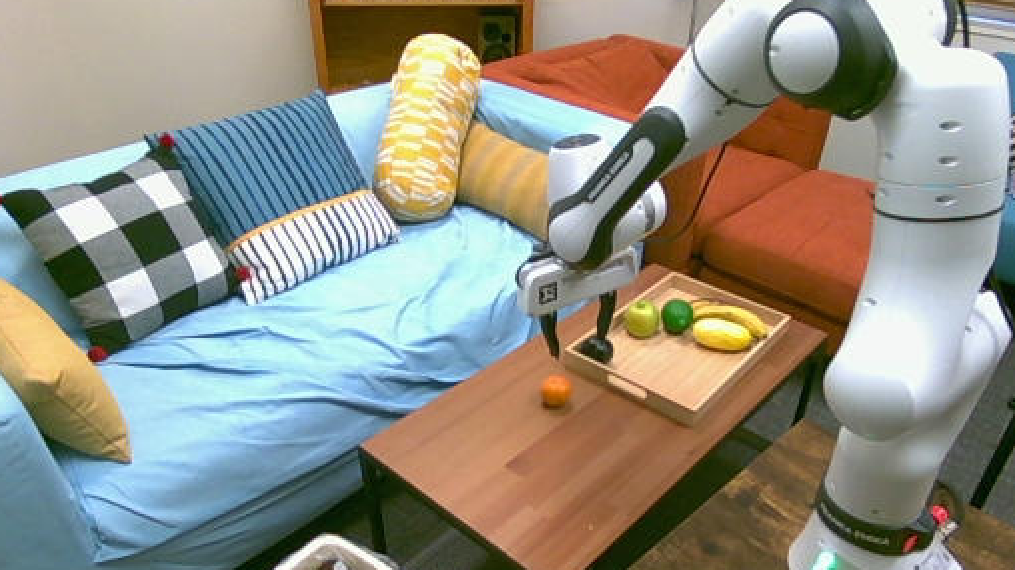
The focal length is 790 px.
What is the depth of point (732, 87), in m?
0.83
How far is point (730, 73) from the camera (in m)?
0.82
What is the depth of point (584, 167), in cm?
107.4
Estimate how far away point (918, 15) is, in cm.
71.7
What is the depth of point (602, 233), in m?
0.98
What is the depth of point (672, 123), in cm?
87.3
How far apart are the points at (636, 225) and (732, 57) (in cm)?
27.3
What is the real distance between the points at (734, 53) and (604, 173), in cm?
20.0
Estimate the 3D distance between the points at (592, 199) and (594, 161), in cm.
12.6
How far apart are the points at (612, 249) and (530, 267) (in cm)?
17.4
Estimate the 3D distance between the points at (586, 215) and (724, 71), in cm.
23.8
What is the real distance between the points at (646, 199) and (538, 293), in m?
0.22
